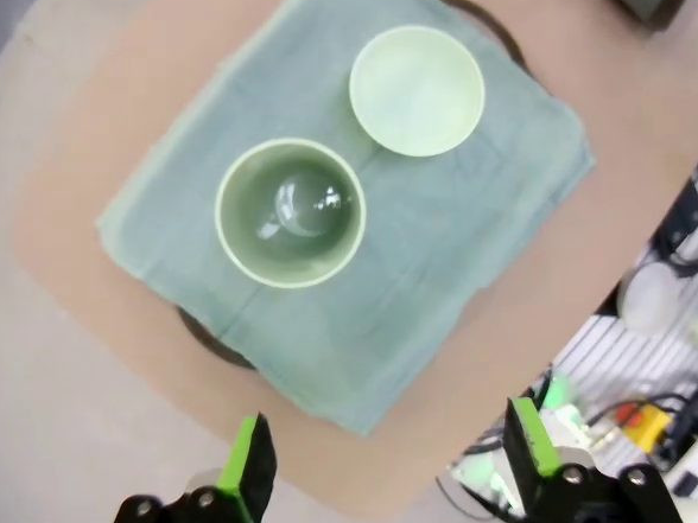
Is the tumbler at 291,214 or the surface at 645,318 the nearer one?
A) the tumbler at 291,214
B) the surface at 645,318
A) the tumbler at 291,214
the depth at the mat at 451,219?
A) 27.5in
B) 16.0in
B) 16.0in
What's the as-the-crow-flies distance from the mat at 451,219 to the tumbler at 291,214?
A) 6.0in
B) 12.0in
A) 6.0in
How far apart, point to point, are the surface at 248,444 and the surface at 108,265?
A) 3.4in
B) 1.6in
C) 14.7in
D) 7.0in
C) 14.7in
Next, the distance between the surface at 17,140 and the surface at 24,140.
A) 1.8in
B) 0.9in
A) 1.8in
In terms of distance to the camera, which is greater: the surface at 24,140 or the surface at 248,444?
A) the surface at 24,140
B) the surface at 248,444
A) the surface at 24,140
